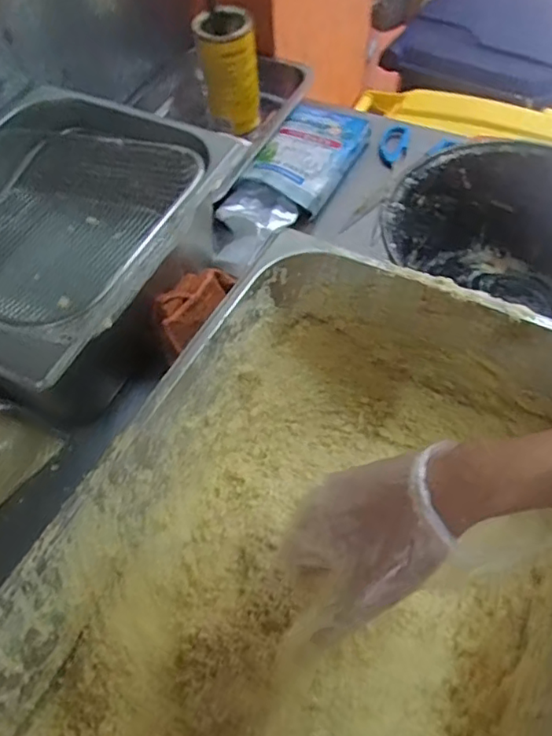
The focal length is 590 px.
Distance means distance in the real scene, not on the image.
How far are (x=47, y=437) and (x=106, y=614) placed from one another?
192mm

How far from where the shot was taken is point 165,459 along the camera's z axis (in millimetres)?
447

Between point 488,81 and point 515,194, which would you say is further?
point 488,81

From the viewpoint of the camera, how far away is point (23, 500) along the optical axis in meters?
0.525

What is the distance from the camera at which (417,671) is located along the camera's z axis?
415mm

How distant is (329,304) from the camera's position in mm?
531

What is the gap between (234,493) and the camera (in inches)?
19.67

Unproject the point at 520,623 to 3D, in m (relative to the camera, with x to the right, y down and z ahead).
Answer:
(0.175, 0.184, 0.427)

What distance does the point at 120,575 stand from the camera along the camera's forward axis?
0.447 metres

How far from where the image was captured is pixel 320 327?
0.549 m

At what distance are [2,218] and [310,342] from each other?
33.1 centimetres

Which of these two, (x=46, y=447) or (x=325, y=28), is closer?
(x=46, y=447)

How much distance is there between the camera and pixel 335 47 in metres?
1.214

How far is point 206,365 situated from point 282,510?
132 mm

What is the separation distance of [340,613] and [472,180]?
0.475m

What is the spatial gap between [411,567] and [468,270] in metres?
0.430

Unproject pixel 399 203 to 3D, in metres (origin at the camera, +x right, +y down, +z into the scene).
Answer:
(0.120, -0.161, 0.574)

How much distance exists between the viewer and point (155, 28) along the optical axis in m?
0.879

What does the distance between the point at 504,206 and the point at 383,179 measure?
0.167m

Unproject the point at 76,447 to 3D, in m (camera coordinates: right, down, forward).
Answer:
(-0.189, 0.075, 0.555)

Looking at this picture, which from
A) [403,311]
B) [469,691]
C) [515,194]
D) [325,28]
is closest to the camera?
[469,691]

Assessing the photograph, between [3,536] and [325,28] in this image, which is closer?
[3,536]

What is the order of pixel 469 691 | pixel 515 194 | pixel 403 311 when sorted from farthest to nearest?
pixel 515 194 > pixel 403 311 > pixel 469 691
